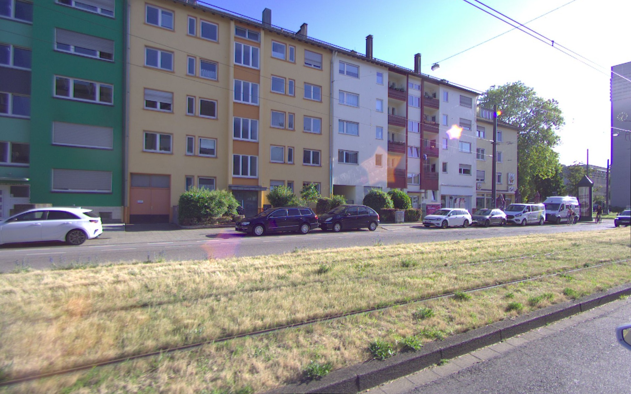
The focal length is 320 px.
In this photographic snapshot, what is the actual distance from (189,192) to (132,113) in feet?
24.7

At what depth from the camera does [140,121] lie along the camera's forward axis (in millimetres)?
22314

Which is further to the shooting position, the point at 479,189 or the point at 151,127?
the point at 479,189

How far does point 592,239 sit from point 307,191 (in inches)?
705

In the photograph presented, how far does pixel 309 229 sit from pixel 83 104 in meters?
16.4

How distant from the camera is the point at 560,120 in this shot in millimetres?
56254

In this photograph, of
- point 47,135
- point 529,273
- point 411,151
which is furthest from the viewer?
point 411,151

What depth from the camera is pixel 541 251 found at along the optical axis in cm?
878

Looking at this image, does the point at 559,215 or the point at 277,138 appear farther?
the point at 559,215

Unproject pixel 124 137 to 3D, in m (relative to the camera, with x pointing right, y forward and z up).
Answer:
(-13.08, 21.83, 4.02)

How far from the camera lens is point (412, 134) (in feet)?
119

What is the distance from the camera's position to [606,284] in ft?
17.8

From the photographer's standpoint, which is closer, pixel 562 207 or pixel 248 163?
pixel 248 163

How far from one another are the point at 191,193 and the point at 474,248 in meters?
16.0

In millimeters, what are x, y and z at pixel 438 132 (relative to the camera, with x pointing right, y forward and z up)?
(14348, 38362, 7680)

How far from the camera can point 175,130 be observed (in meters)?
23.5

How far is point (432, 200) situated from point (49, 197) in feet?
114

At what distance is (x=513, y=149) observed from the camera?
1877 inches

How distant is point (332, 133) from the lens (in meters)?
30.5

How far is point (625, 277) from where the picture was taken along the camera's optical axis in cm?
605

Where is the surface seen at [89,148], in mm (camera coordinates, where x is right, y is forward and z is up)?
(-14723, 20816, 3136)

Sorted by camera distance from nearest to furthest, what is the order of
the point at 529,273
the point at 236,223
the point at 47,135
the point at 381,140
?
the point at 529,273
the point at 236,223
the point at 47,135
the point at 381,140

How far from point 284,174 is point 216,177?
228 inches
